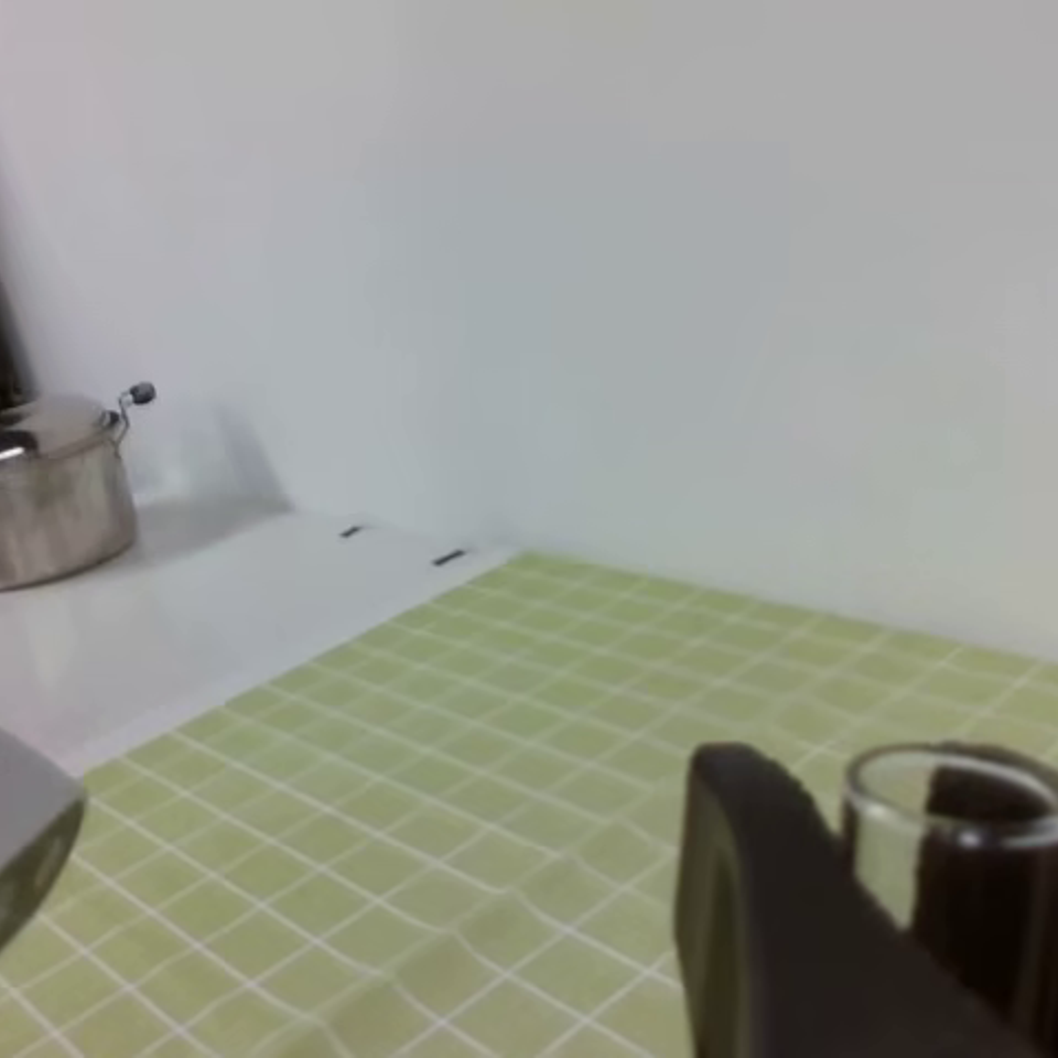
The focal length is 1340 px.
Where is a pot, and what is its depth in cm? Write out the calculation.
Location: (25, 494)
Edges: (14, 408), (56, 579)
Span in the image = √((56 − 14)² + (579 − 408)²) = 176 px
Actual span ≈ 18.1 cm
Depth = focal length × actual span ÷ span in the image = 1340 × 18.1 ÷ 176 = 137.8 cm
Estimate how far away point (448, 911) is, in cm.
63.7
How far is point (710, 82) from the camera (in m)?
0.810
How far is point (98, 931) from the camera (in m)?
0.675
